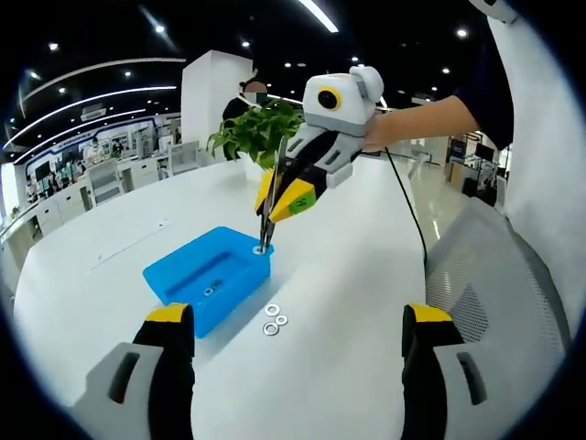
1. Is the separation between the spot at [296, 342] and the camera under 5 inches? True or false?
False.
2. What's the distance from my viewpoint to the spot at [371, 261], in inches? Answer in a sentence.
It's 12.8 inches away.
3. how far away is the spot at [224, 81] from the camera in this shot
In inches, please. Answer in a sentence.
Its depth is about 101.3 inches.
